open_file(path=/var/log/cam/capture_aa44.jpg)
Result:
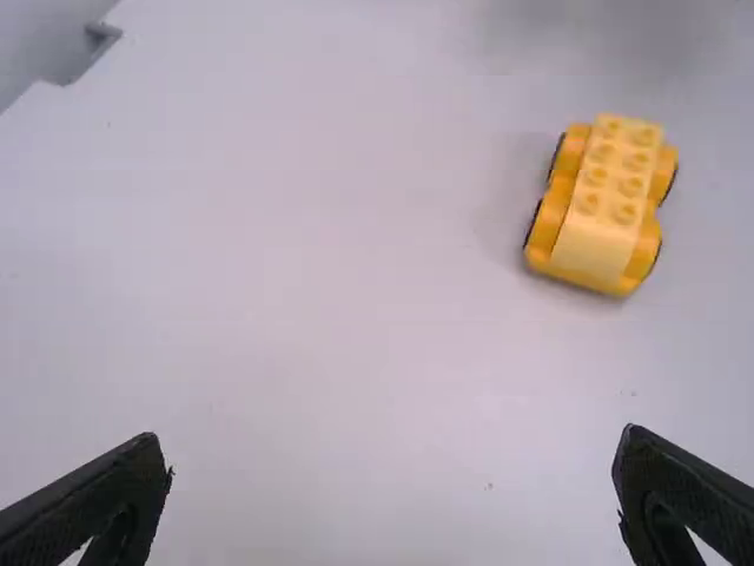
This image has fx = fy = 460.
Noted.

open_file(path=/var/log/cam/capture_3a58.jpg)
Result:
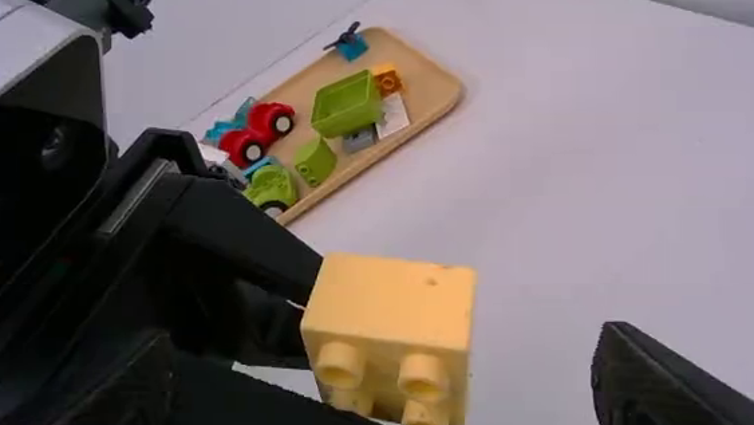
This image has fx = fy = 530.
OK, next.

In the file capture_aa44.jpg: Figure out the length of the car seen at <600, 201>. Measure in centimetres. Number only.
9
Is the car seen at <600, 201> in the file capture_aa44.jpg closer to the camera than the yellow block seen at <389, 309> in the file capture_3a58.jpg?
No
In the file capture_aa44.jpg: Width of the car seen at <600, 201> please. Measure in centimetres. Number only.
5
